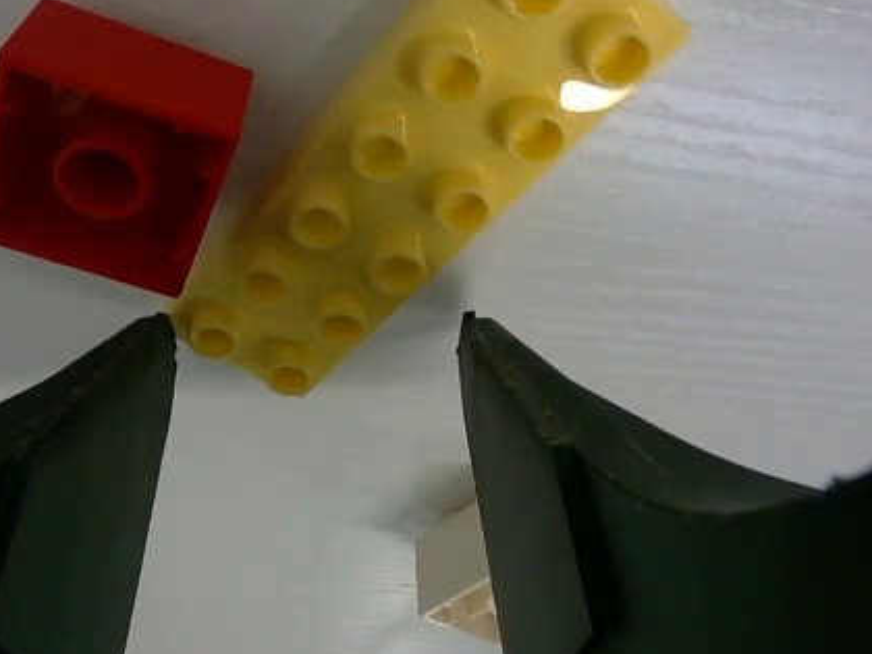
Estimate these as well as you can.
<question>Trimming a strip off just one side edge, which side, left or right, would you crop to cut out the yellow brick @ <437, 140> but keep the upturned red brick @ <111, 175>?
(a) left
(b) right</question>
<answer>b</answer>
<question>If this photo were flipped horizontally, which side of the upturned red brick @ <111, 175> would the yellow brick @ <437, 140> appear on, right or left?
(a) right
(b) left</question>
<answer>b</answer>
